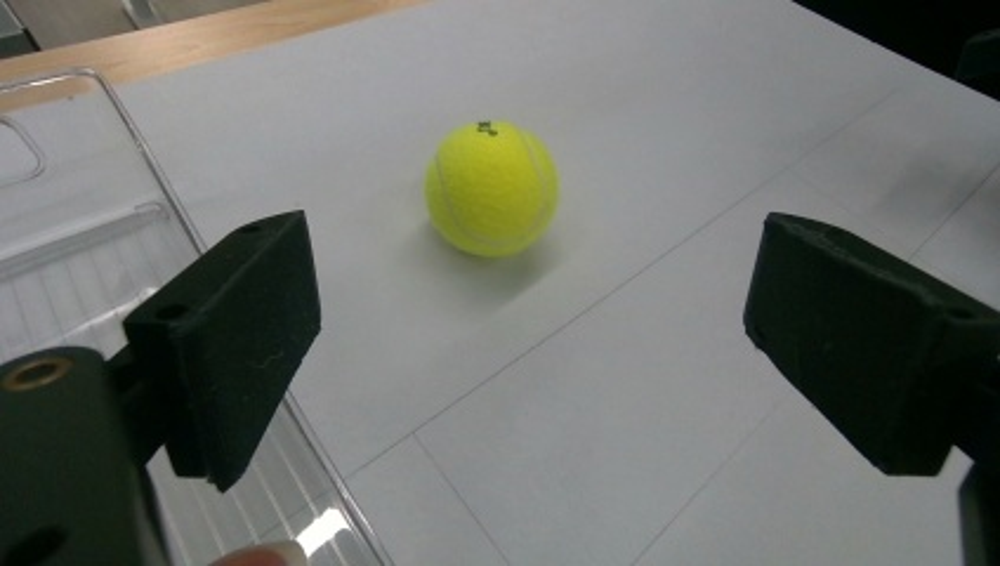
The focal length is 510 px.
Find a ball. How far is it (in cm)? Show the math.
Position in the image: (491, 187)
Endpoints: (462, 248), (521, 129)
Size in the image = sqrt((521 - 462)^2 + (248 - 129)^2) = 133 px
Real size: about 6.2 cm
Distance = focal length * real size / size in the image = 510 * 6.2 / 133 = 23.8 cm
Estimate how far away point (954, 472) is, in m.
0.234
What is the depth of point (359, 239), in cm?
26.9
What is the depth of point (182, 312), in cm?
6.6
